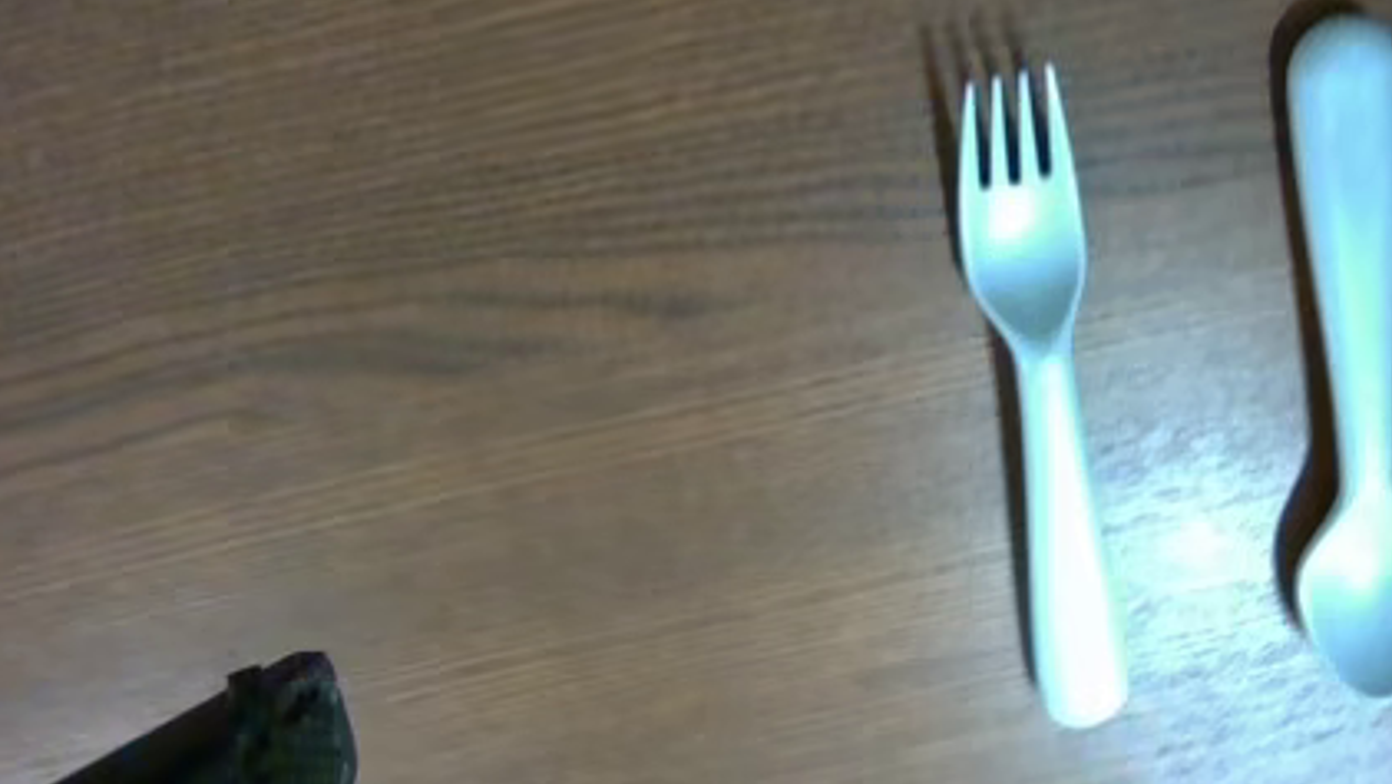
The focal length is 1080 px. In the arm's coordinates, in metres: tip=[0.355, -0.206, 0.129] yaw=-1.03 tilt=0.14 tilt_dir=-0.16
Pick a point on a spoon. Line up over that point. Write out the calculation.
Spoon: at (1367, 573)
Where the gripper would land: (797, 277)
Offset right in the image ≈ 0.133 m
Offset up in the image ≈ -0.073 m
Image right, in the arm's axes = (cos(yaw), sin(yaw)) = (cos(-1.03), sin(-1.03)) = (0.515, -0.857)
Image up, in the arm's axes = (-sin(yaw), cos(yaw)) = (0.857, 0.515)
Move = offset right × image right + offset up × image up = 0.133 × (0.515, -0.857) + (-0.073) × (0.857, 0.515) = (0.006, -0.152) m
Target = tip + move = (0.355, -0.206) + (0.006, -0.152) = (0.361, -0.358) m
Distance to move = √(0.006² + (-0.152)²) = 0.152 m
Lined up before moving (within 0.02 m)? 0.152 ≥ 0.02, so no
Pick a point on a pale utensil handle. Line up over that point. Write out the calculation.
Pale utensil handle: at (1079, 669)
Where the gripper would land: (797, 277)
Offset right in the image ≈ 0.067 m
Offset up in the image ≈ -0.097 m
Image right, in the arm's axes = (cos(yaw), sin(yaw)) = (cos(-1.03), sin(-1.03)) = (0.515, -0.857)
Image up, in the arm's axes = (-sin(yaw), cos(yaw)) = (0.857, 0.515)
Move = offset right × image right + offset up × image up = 0.067 × (0.515, -0.857) + (-0.097) × (0.857, 0.515) = (-0.049, -0.107) m
Target = tip + move = (0.355, -0.206) + (-0.049, -0.107) = (0.306, -0.313) m
Distance to move = √((-0.049)² + (-0.107)²) = 0.118 m
Lined up before moving (within 0.02 m)? 0.118 ≥ 0.02, so no
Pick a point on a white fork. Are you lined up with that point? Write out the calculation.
White fork: at (1020, 210)
Where the gripper would land: (797, 277)
Offset right in the image ≈ 0.045 m
Offset up in the image ≈ 0.015 m
Image right, in the arm's axes = (cos(yaw), sin(yaw)) = (cos(-1.03), sin(-1.03)) = (0.515, -0.857)
Image up, in the arm's axes = (-sin(yaw), cos(yaw)) = (0.857, 0.515)
Move = offset right × image right + offset up × image up = 0.045 × (0.515, -0.857) + 0.015 × (0.857, 0.515) = (0.036, -0.031) m
Target = tip + move = (0.355, -0.206) + (0.036, -0.031) = (0.391, -0.237) m
Distance to move = √(0.036² + (-0.031)²) = 0.048 m
Lined up (within 0.02 m)? 0.048 ≥ 0.02, so no
